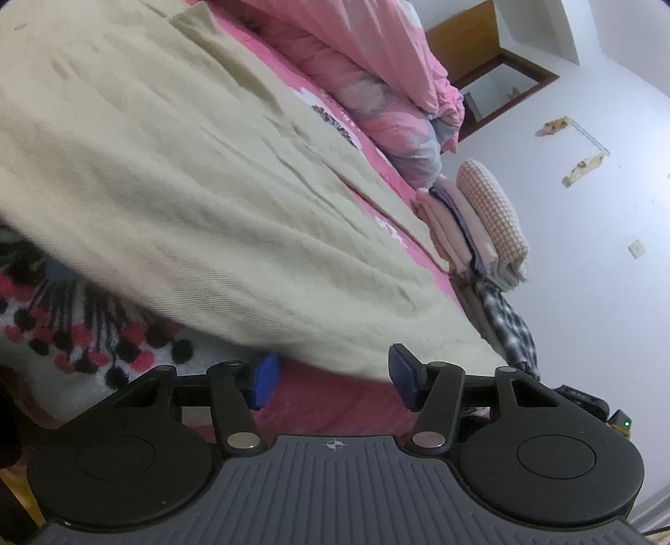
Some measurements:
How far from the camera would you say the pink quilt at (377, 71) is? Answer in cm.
65.9 cm.
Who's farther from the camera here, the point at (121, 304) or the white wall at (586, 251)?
The white wall at (586, 251).
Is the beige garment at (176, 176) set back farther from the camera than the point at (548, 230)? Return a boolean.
False
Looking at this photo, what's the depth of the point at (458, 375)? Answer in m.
0.092 m.
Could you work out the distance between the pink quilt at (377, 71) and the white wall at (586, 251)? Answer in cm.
138.4 cm.
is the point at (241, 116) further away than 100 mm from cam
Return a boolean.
True
